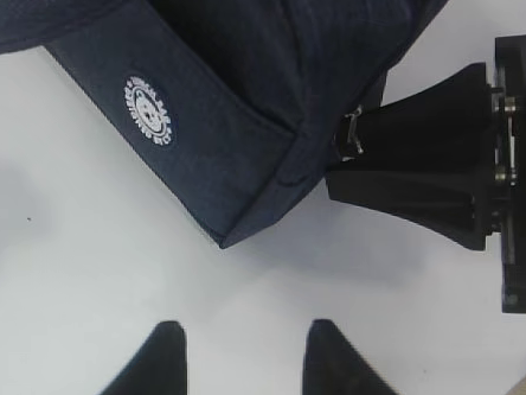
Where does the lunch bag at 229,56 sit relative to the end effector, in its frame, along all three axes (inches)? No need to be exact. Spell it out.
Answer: left: zero inches, up: two inches and forward: four inches
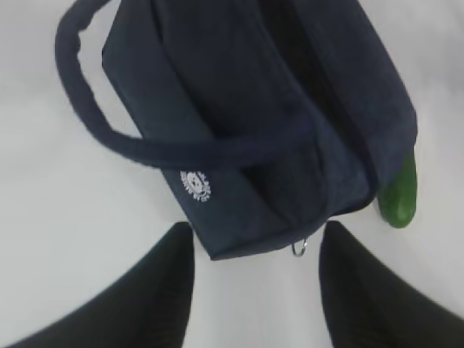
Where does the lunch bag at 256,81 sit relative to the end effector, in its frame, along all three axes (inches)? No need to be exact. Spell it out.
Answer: left: zero inches, up: one inch and forward: five inches
